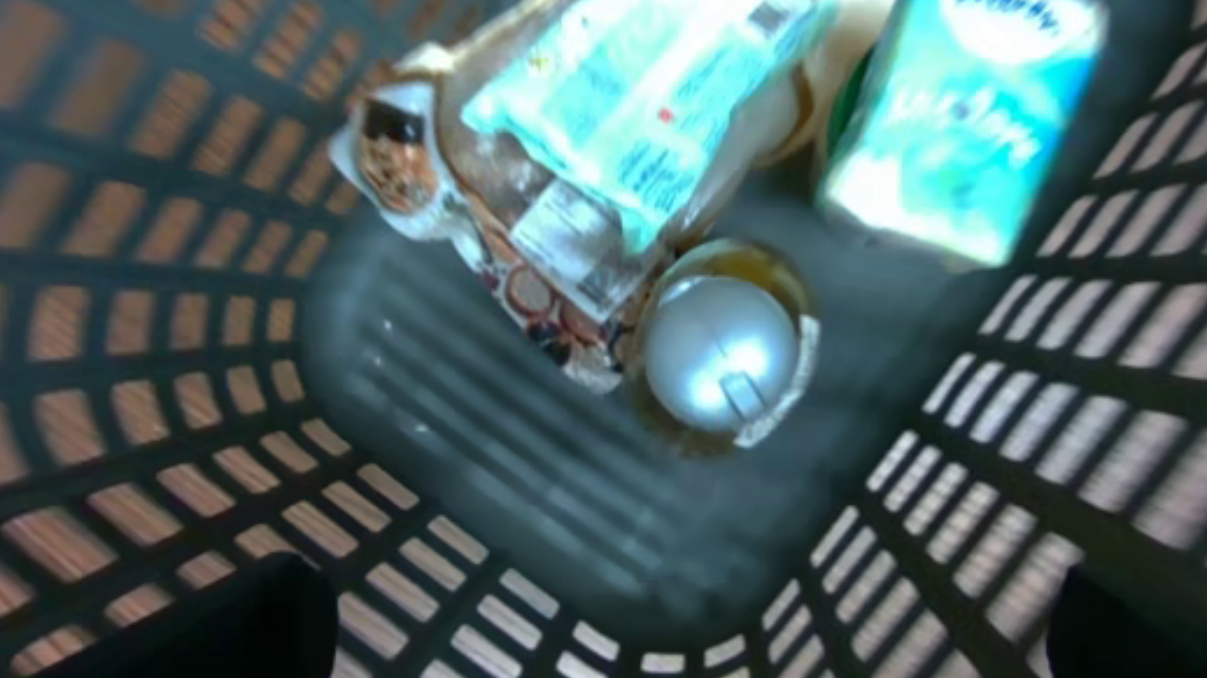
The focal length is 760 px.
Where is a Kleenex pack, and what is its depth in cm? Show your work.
Location: (986, 52)
Endpoints: (870, 70), (1055, 145)
Size in pixels = sqrt((1055 - 870)**2 + (145 - 70)**2) = 200 px
Real size ~ 5.2 cm
Depth = focal length * real size / size in pixels = 760 * 5.2 / 200 = 19.8 cm
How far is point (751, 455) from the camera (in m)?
0.315
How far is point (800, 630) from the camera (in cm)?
26.2
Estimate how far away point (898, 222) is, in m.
0.200
